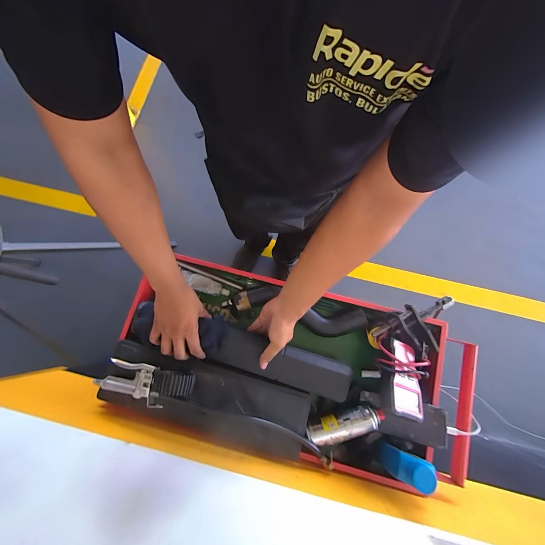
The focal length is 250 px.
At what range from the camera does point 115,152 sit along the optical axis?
1.027ft

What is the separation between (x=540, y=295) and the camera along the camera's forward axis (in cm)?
131.8

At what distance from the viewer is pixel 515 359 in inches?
52.47

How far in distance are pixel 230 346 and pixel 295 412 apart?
0.607ft

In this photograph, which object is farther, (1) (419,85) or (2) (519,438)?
(2) (519,438)

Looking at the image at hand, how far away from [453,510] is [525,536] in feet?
0.72

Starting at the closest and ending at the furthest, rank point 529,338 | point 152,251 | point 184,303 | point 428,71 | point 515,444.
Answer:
1. point 428,71
2. point 152,251
3. point 184,303
4. point 515,444
5. point 529,338

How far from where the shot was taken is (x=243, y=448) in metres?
0.52

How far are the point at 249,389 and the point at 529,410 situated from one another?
5.062 feet

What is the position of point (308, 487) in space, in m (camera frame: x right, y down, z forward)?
(0.064, 0.379, 0.449)

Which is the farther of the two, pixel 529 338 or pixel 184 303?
pixel 529 338

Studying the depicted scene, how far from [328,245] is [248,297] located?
26.9cm

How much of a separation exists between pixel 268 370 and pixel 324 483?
0.708ft

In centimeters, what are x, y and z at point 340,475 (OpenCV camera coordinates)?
(12.8, 38.1, 48.0)

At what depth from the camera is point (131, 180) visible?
13.40 inches

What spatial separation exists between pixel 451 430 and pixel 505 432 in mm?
960

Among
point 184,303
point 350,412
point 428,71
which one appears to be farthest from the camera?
point 350,412

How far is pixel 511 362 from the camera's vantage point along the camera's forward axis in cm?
133.9

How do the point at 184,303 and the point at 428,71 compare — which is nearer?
the point at 428,71

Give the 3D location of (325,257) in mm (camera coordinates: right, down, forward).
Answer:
(81, -24, 393)

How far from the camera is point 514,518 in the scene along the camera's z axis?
0.95m

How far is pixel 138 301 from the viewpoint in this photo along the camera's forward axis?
0.58 m

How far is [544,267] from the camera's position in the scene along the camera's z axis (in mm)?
1342
